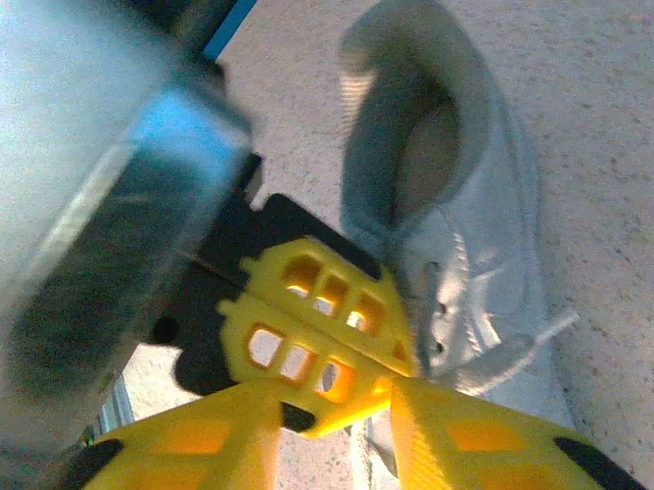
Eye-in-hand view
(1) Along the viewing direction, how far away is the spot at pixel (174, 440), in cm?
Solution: About 6.9 centimetres
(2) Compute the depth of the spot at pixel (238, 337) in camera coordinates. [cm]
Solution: About 9.5 centimetres
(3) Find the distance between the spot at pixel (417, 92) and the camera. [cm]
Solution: About 17.3 centimetres
